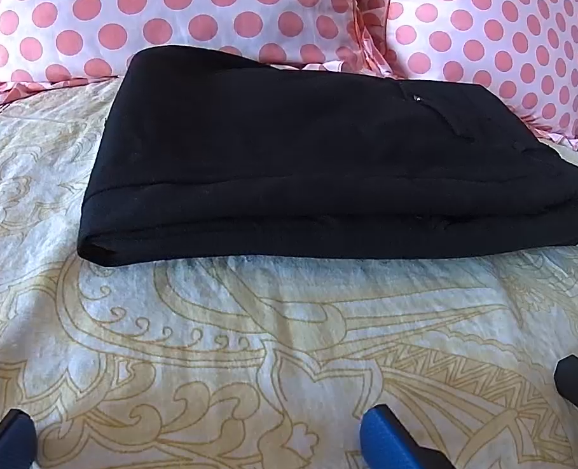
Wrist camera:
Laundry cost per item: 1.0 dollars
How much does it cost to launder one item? It costs 1.0 dollars to launder one item.
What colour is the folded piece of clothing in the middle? Black
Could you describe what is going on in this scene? A folded dark garment lies on a bed covered with a pale sheet that has a swirling, ornate pattern. Polka-dot pillows with ruffled edges sit behind it. Parts of what look like gripper fingertips poke in along the lower edges of the view.
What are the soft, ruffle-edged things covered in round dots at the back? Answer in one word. Pillows
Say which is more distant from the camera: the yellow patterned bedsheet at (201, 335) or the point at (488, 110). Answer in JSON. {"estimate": "point at (488, 110)"}
